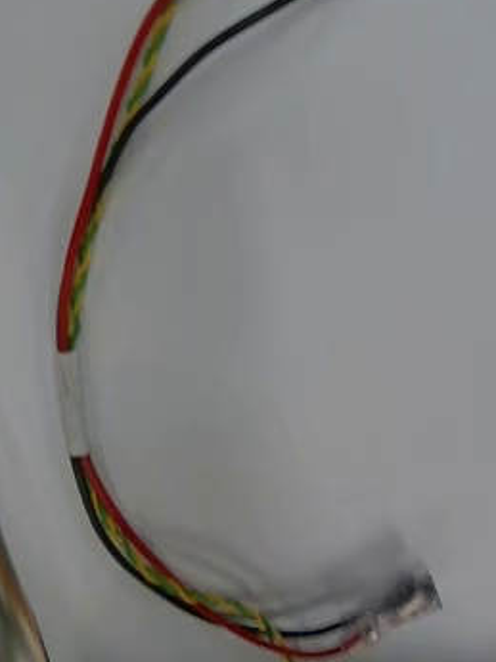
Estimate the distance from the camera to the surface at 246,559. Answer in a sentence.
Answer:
I'd estimate 17.1 cm.
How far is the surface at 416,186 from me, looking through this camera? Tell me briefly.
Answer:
Maybe 14.2 cm.
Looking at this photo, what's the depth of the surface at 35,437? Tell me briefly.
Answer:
About 16.3 cm from the camera.
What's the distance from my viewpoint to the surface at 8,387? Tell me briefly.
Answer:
Somewhere near 15.9 cm.
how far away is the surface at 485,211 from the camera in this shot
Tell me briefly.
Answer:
Estimated at 14.3 cm.
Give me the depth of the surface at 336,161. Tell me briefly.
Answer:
Around 14.1 cm.
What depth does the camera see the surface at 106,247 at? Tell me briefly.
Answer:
About 14.8 cm.
